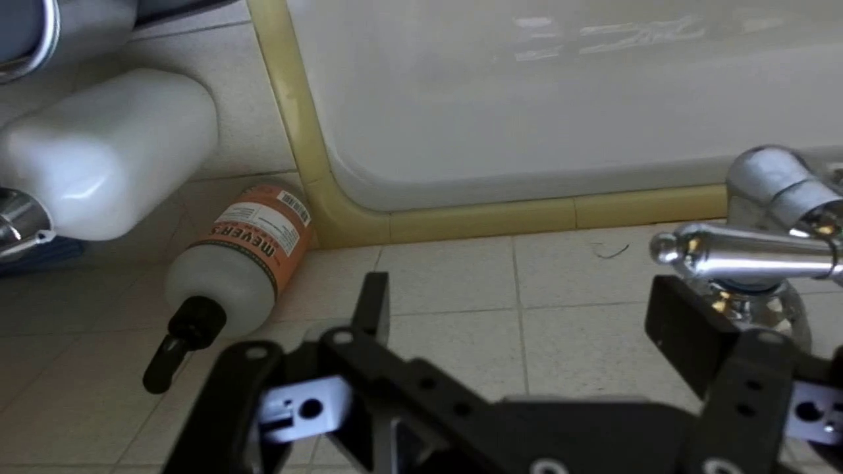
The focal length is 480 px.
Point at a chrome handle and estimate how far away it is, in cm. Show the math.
Pixel: (757, 253)
Endpoints: (743, 282), (749, 229)
Size in pixels = √((749 − 743)² + (282 − 229)²) = 53 px
Actual size ≈ 1.9 cm
Distance = focal length × actual size / size in pixels = 480 × 1.9 / 53 = 17.2 cm
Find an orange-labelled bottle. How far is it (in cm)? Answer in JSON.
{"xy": [244, 257], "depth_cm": 30.1}
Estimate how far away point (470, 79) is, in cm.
49.5
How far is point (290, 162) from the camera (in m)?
0.379
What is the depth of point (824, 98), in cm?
39.2
